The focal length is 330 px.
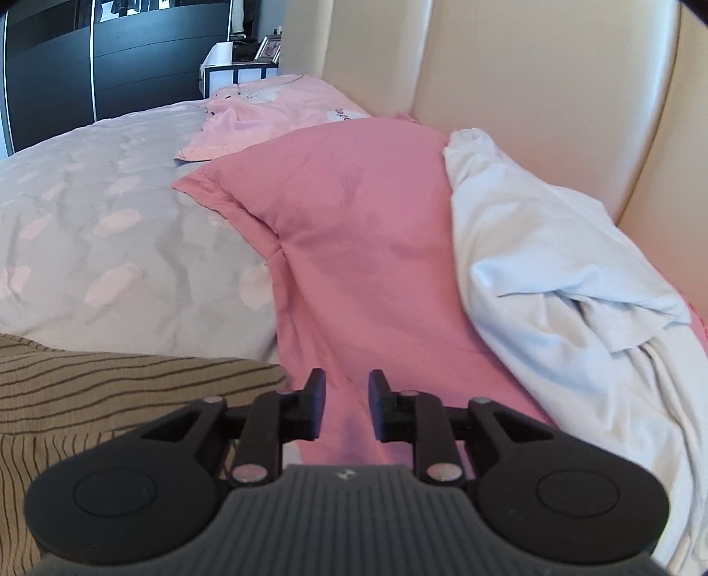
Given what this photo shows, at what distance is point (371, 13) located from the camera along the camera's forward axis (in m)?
0.559

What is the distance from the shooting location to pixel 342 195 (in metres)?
0.254

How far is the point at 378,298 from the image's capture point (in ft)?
0.610

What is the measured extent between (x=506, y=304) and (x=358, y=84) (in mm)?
757

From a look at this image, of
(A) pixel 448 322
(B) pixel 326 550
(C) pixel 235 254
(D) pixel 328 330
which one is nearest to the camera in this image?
(B) pixel 326 550

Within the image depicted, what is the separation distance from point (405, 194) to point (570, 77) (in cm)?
33.5

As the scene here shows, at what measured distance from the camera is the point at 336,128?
0.336 metres

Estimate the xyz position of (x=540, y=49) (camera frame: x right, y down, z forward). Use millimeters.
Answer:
(265, -340, 302)

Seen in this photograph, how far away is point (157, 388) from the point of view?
0.533ft

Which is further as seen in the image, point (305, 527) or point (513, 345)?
point (513, 345)

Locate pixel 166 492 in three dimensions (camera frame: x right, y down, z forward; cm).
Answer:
(-3.3, 3.5, 4.5)

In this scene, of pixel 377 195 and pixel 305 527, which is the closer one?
pixel 305 527

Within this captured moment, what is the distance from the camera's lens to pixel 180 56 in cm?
138.5

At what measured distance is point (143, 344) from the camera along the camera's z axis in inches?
8.00

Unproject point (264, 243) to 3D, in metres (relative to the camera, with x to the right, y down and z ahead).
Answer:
(-0.077, -0.048, 0.294)

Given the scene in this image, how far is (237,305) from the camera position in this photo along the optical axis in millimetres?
241

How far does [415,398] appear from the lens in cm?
9.0

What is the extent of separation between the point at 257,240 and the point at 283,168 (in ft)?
0.270

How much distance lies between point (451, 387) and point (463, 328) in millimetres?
29

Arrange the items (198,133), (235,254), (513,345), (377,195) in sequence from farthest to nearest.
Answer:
(198,133) > (235,254) > (377,195) > (513,345)

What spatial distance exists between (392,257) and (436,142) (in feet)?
0.464

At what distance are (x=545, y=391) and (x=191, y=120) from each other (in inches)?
36.72

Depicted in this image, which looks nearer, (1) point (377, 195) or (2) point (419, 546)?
(2) point (419, 546)
